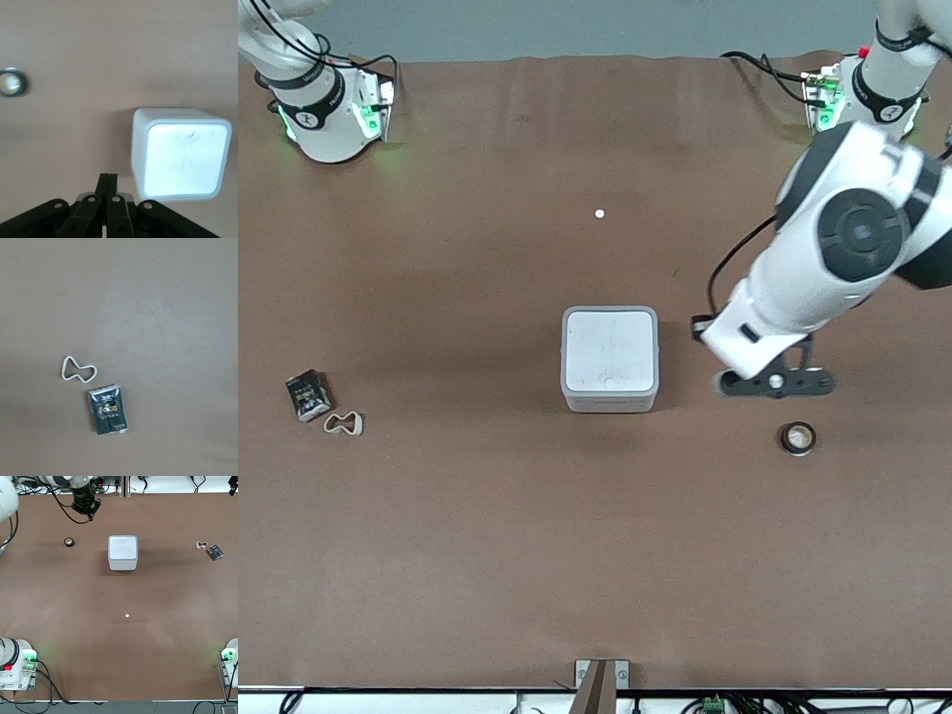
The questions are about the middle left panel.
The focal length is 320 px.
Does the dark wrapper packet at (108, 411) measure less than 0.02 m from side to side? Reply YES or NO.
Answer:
NO
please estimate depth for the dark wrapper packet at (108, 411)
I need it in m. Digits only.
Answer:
0.524
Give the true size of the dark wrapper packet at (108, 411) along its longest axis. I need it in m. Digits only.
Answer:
0.075
